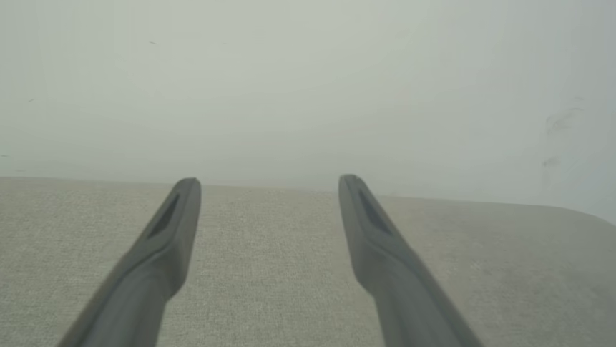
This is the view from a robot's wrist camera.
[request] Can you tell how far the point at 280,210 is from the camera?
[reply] 44.5 cm
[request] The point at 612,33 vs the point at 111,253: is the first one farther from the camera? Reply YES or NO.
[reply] YES
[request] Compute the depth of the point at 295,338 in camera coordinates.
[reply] 27.4 cm
